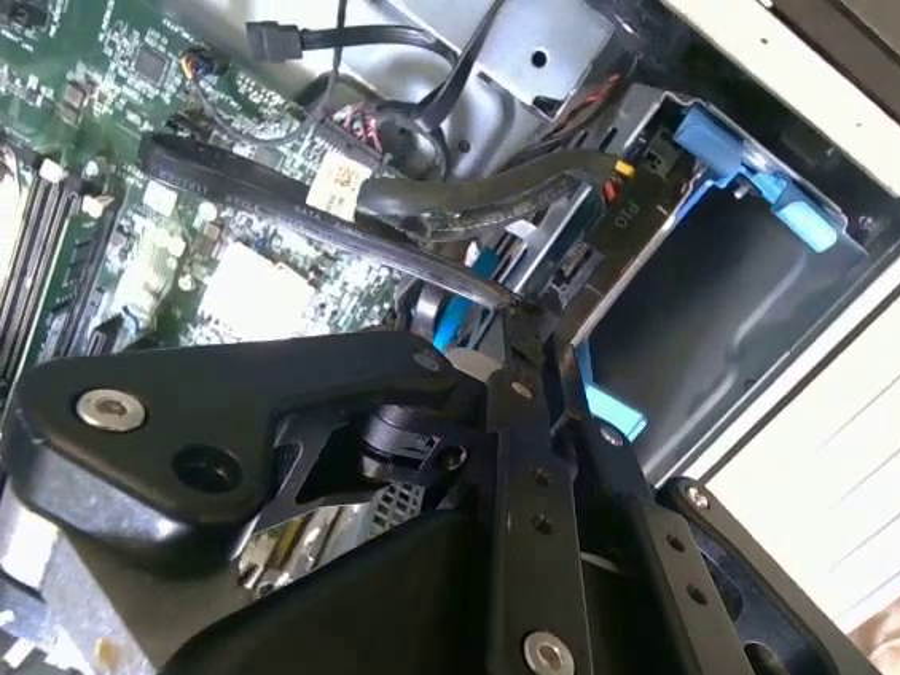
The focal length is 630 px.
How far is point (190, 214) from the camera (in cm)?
29.9
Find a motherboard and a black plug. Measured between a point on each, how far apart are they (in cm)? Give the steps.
Motherboard: pixel (118, 261), depth ≈ 31.1 cm
Black plug: pixel (274, 43), depth ≈ 23.6 cm
Offset across the image ≈ 12.6 cm
Depth offset = 31.1 − 23.6 = 7.5 cm
Total distance = √(offset across the image² + depth offset²) = √(12.6² + 7.5²) = 14.7 cm
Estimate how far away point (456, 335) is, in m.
0.215
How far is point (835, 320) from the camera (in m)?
0.160
